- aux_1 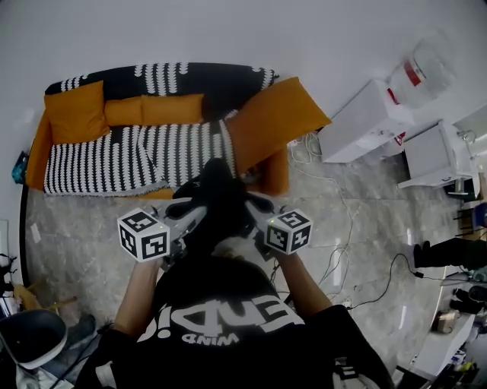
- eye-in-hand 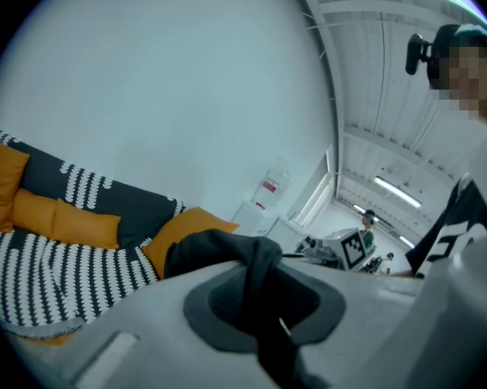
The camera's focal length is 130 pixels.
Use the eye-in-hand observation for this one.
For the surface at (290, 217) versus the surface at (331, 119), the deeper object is the surface at (290, 217).
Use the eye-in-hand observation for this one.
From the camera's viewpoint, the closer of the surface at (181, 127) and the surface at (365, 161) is the surface at (181, 127).
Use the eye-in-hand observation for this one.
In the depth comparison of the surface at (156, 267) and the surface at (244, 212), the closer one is the surface at (156, 267).
